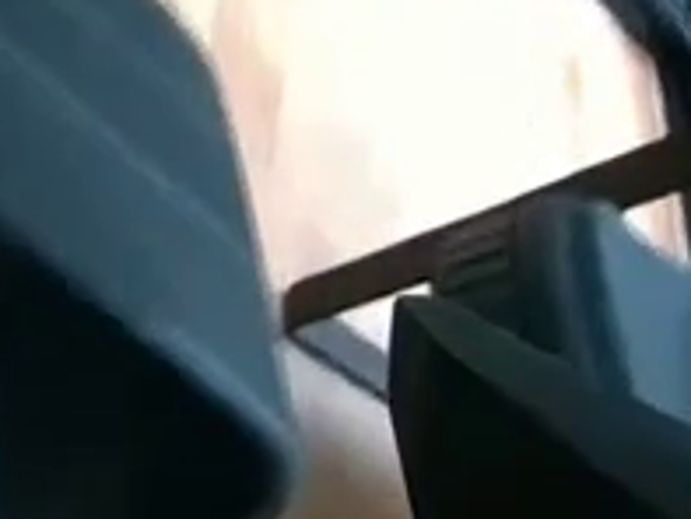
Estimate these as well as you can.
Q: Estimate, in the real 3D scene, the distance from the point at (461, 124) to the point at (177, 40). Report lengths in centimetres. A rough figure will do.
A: The distance is about 19 centimetres.
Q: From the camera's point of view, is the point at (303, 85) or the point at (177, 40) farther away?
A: Farther: the point at (303, 85)
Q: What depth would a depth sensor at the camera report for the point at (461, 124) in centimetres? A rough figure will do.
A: 35 centimetres from the camera.
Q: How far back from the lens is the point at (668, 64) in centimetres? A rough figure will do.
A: Estimated at 53 centimetres.
